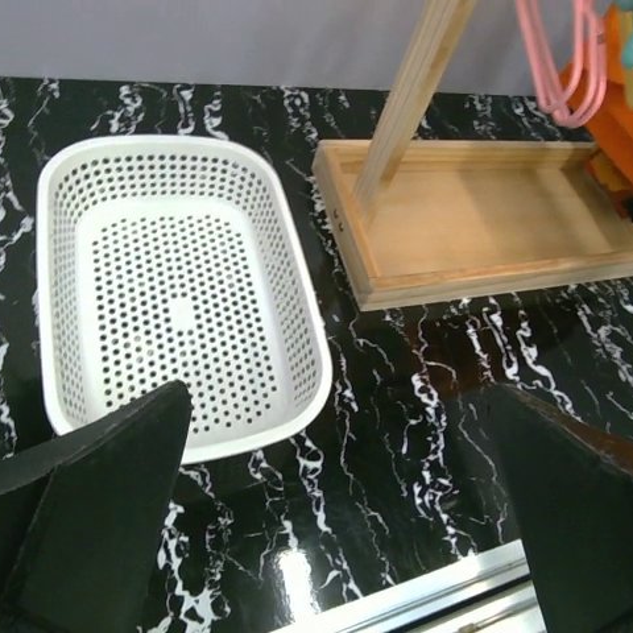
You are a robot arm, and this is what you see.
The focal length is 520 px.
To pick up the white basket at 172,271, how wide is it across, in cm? 24.4 cm
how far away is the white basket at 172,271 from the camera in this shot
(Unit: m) 0.578 m
